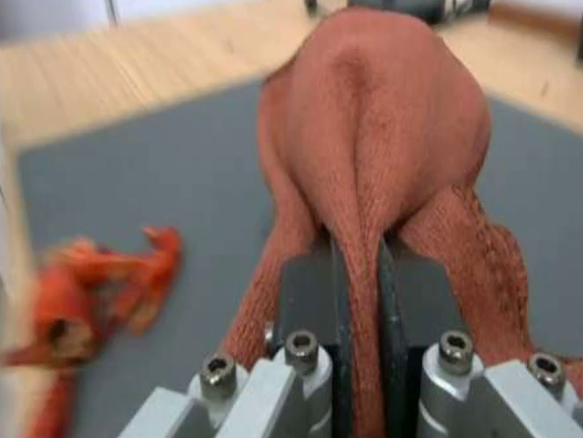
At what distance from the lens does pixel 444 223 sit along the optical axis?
13.3 centimetres

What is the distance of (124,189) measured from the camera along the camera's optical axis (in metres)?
0.319

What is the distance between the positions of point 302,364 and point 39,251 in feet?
0.808

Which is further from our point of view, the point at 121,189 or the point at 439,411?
the point at 121,189

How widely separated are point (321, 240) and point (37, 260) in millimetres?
219

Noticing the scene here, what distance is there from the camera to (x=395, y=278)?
10.3 centimetres

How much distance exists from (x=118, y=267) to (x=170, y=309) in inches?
1.33

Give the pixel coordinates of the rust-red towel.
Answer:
(379, 120)

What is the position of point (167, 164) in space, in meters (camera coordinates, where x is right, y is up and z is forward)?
(-0.096, 0.032, 0.340)

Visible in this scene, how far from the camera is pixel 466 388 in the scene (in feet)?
0.254

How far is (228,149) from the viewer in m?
0.350

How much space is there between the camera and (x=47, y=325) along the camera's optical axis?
0.201 metres

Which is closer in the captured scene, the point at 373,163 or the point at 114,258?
the point at 373,163

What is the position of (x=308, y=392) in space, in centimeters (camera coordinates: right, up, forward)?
(0.3, -2.5, 8.1)

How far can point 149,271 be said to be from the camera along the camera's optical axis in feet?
0.770

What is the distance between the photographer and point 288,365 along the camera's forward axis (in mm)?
78

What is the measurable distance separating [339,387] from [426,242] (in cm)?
5.8

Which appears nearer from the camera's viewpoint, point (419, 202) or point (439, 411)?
point (439, 411)
